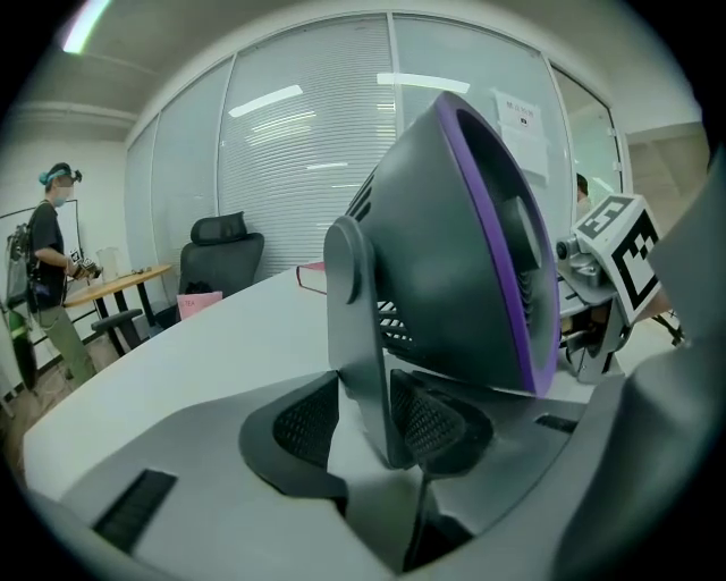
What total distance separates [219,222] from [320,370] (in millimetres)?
1044

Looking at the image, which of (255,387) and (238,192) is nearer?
(255,387)

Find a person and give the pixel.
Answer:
(51, 272)

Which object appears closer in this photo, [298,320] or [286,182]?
[298,320]

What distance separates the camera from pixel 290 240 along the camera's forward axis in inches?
33.70

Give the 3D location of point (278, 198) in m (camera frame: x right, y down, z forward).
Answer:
(-0.455, -0.489, 0.788)

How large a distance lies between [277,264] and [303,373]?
0.911 meters

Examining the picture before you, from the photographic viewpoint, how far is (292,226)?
83.2 centimetres

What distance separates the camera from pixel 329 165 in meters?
0.714

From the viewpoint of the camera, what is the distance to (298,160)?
715mm

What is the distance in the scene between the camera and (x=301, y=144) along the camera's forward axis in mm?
686

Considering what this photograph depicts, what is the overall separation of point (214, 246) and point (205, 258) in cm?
7.7

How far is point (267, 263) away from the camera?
0.915m

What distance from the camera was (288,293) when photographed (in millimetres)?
346

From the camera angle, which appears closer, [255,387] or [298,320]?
[255,387]

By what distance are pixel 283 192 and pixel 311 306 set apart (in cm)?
80.5

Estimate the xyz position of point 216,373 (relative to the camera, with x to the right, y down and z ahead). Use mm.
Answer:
(-148, 84, 129)

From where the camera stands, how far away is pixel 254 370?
142 millimetres
